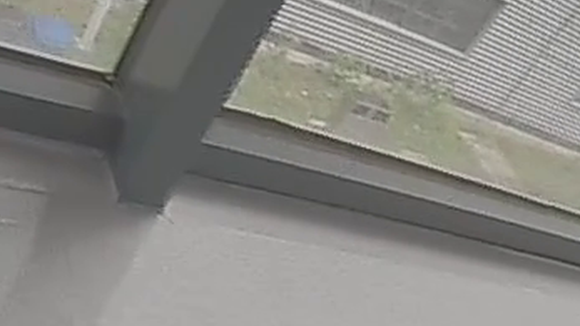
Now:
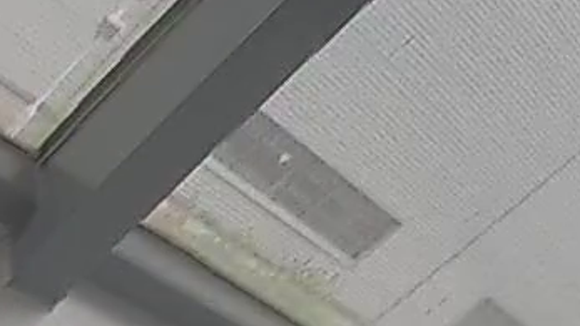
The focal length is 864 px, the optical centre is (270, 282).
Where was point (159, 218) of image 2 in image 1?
[248, 82]
